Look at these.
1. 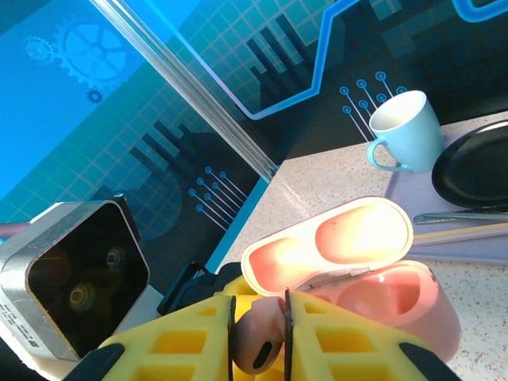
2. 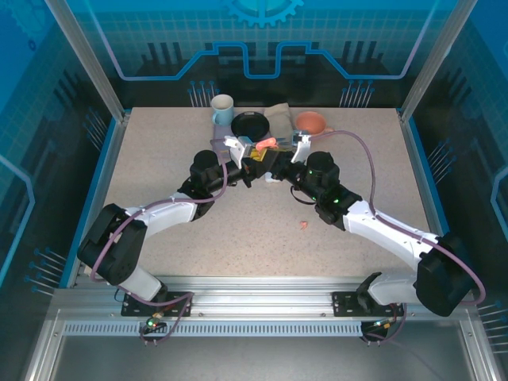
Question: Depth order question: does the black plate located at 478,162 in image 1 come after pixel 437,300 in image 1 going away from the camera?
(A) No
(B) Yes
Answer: (B)

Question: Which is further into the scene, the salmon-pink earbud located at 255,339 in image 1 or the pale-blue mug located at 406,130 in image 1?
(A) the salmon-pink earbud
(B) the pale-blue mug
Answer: (B)

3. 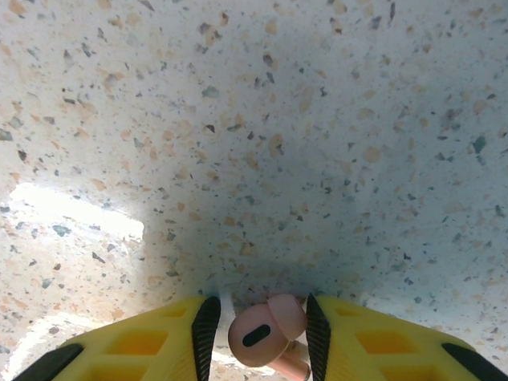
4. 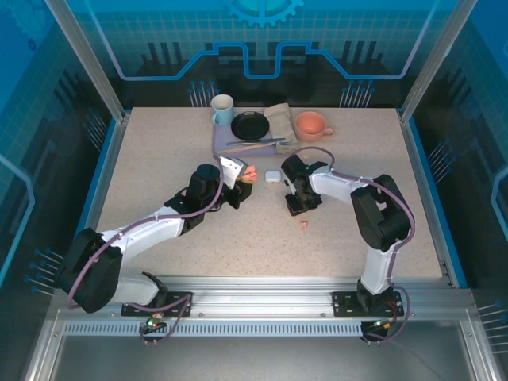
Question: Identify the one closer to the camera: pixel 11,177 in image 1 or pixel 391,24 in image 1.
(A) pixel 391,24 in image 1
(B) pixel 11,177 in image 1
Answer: (A)

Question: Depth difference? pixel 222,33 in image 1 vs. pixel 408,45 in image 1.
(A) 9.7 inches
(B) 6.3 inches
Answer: (B)

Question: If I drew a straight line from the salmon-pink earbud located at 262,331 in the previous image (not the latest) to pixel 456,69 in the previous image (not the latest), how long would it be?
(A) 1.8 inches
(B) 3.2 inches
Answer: (B)

